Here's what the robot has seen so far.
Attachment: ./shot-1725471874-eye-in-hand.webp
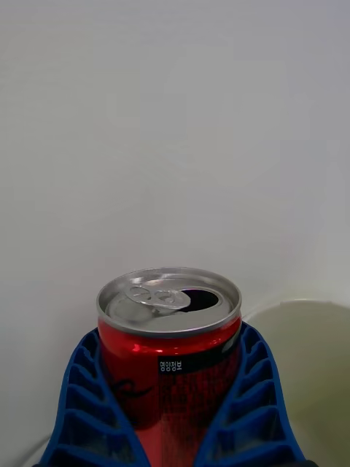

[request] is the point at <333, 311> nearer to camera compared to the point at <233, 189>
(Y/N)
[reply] N.
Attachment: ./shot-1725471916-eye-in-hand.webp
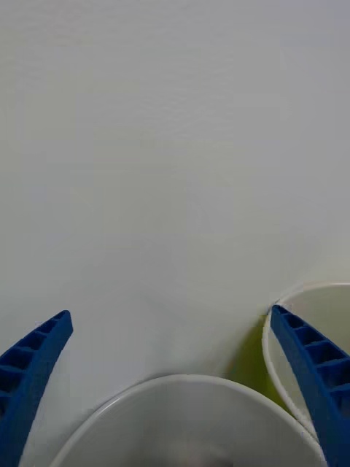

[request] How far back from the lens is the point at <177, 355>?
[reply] 26.8 centimeters.
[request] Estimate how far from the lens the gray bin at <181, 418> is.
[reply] 26.9 centimeters.
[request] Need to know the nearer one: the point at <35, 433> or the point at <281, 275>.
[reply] The point at <35, 433>.
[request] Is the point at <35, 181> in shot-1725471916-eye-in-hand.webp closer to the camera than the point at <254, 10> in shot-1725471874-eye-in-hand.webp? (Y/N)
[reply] Y.
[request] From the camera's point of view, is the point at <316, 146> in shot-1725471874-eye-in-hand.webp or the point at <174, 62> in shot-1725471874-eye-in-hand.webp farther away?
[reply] The point at <316, 146> in shot-1725471874-eye-in-hand.webp.
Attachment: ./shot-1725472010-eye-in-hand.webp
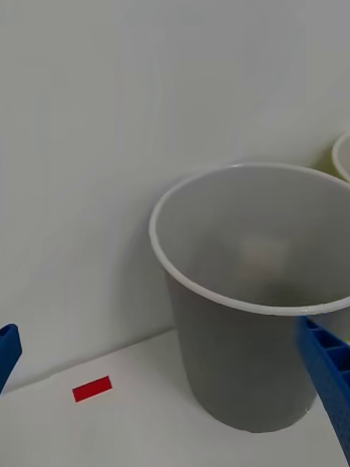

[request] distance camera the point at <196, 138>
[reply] 39.9 centimeters.
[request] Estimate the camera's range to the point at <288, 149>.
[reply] 45.9 centimeters.
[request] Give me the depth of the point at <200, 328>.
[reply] 33.3 centimeters.
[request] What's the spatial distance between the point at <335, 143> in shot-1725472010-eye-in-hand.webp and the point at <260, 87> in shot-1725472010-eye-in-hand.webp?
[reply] 11.9 centimeters.
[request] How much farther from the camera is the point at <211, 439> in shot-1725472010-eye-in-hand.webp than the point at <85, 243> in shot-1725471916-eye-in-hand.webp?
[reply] 24.6 centimeters.
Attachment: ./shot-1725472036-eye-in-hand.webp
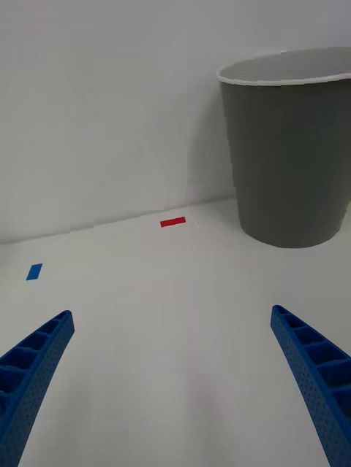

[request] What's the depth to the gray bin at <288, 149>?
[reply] 32.1 centimeters.
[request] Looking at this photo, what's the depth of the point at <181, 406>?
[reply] 26.9 centimeters.
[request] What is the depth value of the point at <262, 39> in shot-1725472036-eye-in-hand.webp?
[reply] 41.2 centimeters.
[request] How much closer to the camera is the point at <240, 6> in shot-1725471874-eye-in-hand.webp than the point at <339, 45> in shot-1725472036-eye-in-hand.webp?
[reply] 21.2 centimeters.
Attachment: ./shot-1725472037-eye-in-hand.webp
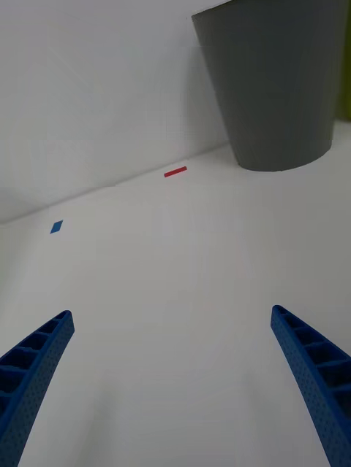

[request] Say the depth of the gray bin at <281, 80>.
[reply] 35.6 centimeters.
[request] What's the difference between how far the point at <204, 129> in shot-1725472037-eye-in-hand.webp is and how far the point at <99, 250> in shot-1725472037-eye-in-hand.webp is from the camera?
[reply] 14.3 centimeters.
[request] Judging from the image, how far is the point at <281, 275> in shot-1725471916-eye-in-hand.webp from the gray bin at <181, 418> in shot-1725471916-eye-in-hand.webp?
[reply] 17.5 centimeters.
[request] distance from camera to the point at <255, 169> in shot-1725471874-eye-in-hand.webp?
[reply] 25.9 centimeters.
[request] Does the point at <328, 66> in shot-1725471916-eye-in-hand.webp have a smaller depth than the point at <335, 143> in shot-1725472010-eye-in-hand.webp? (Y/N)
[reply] Y.
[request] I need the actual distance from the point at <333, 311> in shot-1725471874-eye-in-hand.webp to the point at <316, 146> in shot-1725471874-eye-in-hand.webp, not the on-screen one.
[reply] 19.6 centimeters.
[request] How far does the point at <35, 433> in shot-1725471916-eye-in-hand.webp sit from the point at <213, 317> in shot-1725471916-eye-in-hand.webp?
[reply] 17.0 centimeters.
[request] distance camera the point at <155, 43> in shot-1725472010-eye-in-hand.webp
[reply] 33.3 centimeters.
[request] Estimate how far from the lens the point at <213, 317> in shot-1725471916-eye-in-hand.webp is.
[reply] 27.6 centimeters.
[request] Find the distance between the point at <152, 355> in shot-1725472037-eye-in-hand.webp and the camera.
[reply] 25.3 centimeters.
